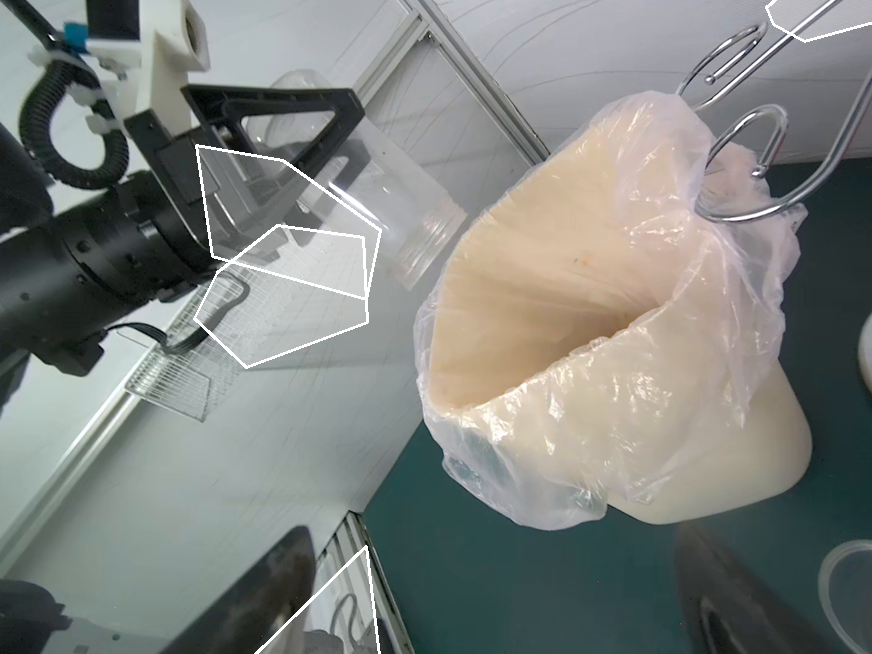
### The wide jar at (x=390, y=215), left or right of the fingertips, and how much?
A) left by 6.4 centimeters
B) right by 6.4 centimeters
A

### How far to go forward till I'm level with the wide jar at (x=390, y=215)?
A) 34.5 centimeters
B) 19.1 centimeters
B

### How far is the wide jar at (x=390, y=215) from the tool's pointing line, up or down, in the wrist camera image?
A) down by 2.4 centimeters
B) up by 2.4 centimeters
B

